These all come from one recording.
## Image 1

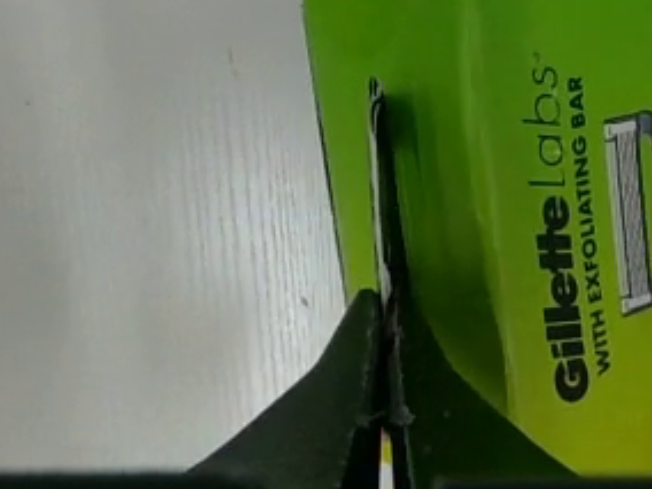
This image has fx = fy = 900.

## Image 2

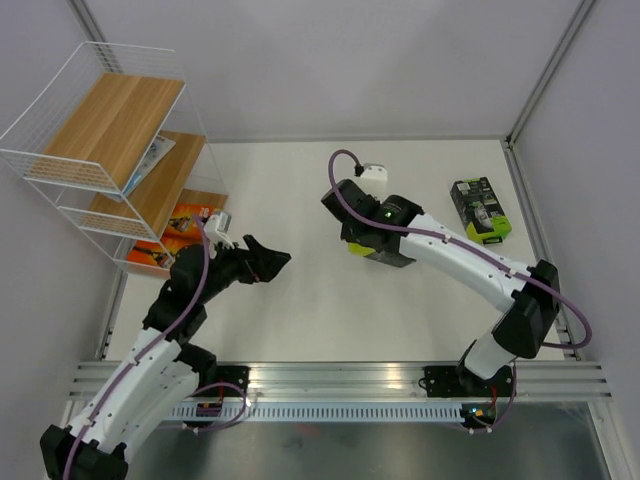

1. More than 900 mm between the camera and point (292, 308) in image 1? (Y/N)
N.
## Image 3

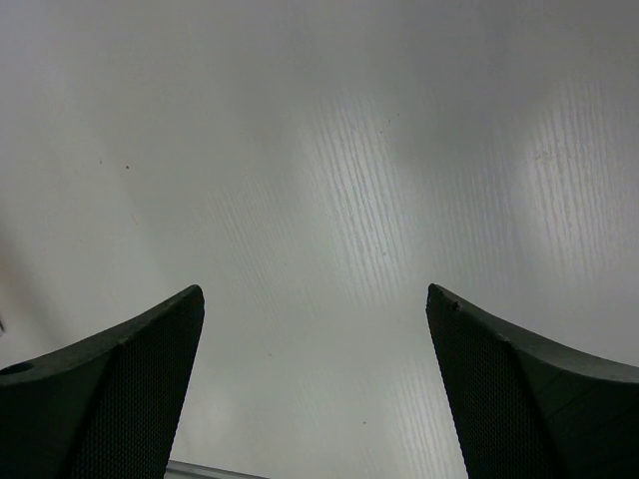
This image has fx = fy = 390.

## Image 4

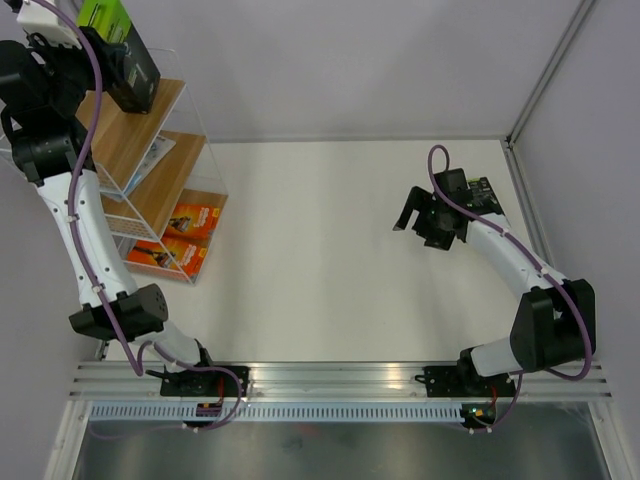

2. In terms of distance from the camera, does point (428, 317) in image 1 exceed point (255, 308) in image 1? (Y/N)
N.
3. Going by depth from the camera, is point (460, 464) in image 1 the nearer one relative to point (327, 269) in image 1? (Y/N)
Y.
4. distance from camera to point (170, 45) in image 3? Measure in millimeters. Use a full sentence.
Along the camera's viewing axis, point (170, 45) in image 3 is 258 mm out.
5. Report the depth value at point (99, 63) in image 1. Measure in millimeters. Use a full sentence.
The depth of point (99, 63) in image 1 is 352 mm.
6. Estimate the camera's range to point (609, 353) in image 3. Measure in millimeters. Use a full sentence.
Measured from the camera, point (609, 353) in image 3 is 225 mm away.
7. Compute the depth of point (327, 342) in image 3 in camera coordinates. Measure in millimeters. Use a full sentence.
The distance from the camera to point (327, 342) in image 3 is 304 mm.
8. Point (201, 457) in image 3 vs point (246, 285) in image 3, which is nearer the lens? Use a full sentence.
Comparing how far point (201, 457) in image 3 and point (246, 285) in image 3 are from the camera, the nearer is point (246, 285) in image 3.
